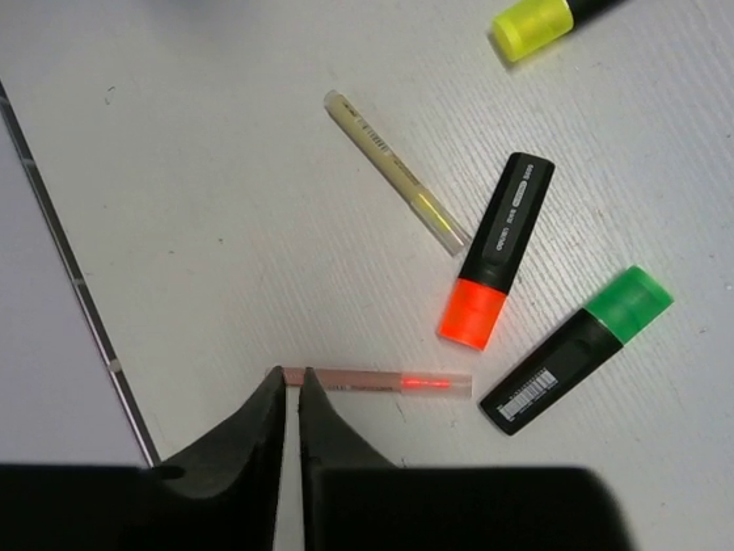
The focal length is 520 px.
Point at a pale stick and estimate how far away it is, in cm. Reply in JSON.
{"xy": [396, 171], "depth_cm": 28.8}
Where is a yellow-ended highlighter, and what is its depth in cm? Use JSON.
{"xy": [538, 20], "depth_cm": 26.1}
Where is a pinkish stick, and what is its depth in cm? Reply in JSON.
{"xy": [400, 382], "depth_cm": 28.7}
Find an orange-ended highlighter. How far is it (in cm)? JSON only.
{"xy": [496, 256], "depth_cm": 26.7}
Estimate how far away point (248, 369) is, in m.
0.318
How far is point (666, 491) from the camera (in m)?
0.259
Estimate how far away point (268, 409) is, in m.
0.110
